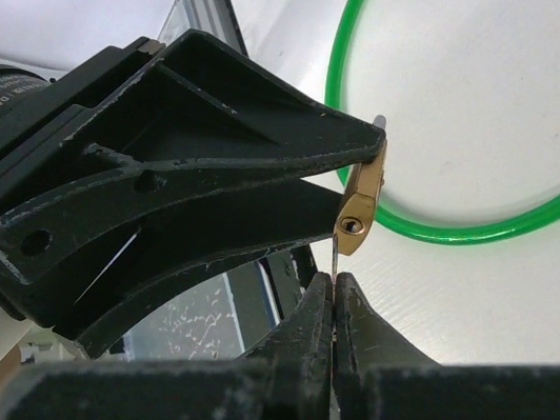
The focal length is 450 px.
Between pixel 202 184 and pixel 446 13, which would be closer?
pixel 202 184

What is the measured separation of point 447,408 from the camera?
0.031 metres

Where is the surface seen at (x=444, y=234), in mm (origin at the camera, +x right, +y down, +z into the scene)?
(111, 16, 294)

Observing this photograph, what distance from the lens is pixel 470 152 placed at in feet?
0.960

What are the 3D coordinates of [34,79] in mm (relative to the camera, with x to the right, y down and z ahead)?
(-90, -48, 182)

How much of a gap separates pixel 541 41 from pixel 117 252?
0.261 metres

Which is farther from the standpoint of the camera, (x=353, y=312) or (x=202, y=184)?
(x=202, y=184)

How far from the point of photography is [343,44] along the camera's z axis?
404 millimetres

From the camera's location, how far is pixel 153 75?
15.5 cm

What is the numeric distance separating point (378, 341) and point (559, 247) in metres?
0.208

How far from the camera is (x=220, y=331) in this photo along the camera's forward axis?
0.544m

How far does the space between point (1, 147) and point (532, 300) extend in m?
0.262

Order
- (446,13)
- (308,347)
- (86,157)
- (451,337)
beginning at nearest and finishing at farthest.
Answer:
(308,347) → (86,157) → (451,337) → (446,13)

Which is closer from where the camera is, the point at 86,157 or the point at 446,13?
the point at 86,157

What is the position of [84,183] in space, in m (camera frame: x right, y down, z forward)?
(-0.051, -0.007, 0.126)

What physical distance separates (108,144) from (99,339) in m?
0.069

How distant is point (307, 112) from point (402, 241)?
0.197m

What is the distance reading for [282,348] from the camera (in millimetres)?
85

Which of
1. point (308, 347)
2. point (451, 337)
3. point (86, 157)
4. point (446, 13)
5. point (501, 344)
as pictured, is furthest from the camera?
point (446, 13)

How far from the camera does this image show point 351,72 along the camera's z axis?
39.9 cm

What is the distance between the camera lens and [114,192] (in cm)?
13.2

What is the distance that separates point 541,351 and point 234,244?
192 mm

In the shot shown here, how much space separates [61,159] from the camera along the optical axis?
0.133m
